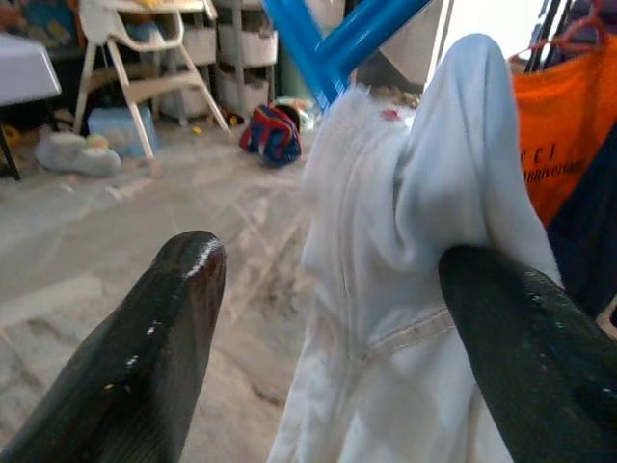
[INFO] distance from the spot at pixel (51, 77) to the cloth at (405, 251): 474 millimeters
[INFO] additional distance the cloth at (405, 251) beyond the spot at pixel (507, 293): 22 millimeters
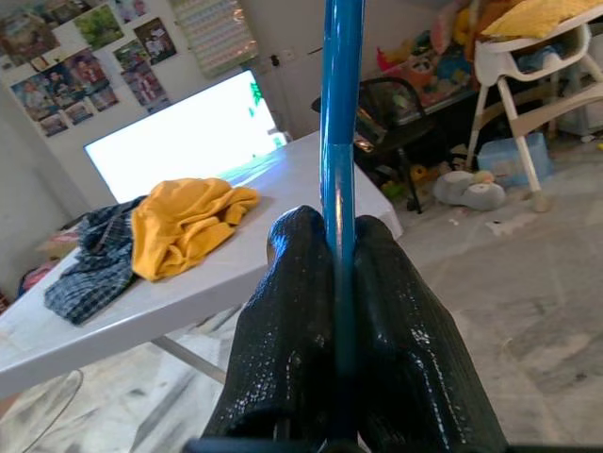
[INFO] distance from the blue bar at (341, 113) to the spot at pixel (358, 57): 13 millimeters
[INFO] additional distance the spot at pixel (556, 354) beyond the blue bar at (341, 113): 942 millimeters
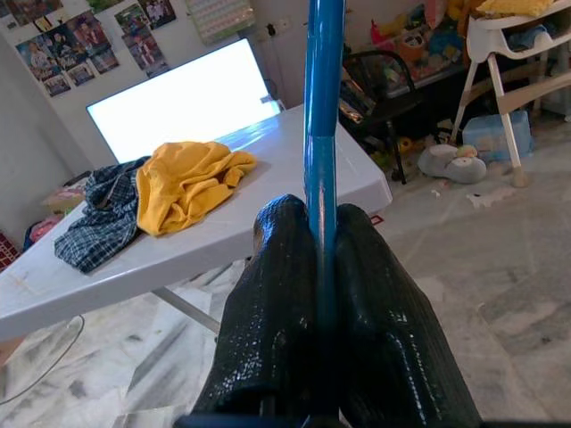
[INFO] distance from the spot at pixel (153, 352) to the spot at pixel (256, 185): 1281 millimeters
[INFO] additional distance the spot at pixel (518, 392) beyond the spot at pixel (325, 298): 823 millimeters
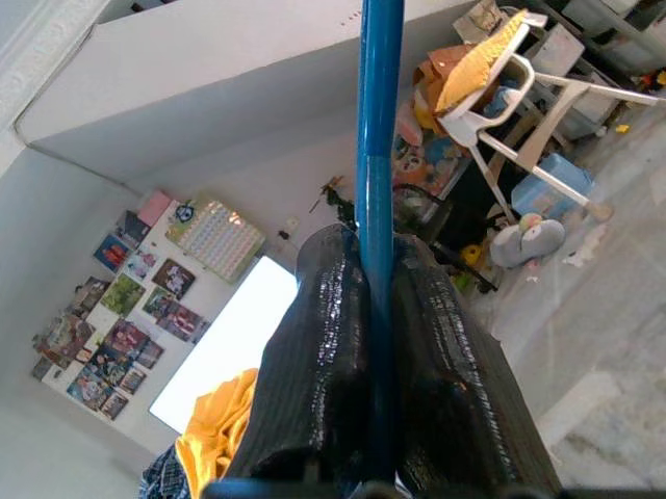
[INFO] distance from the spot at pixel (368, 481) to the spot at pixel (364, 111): 71 millimeters
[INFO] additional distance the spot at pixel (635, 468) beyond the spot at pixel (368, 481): 843 millimeters
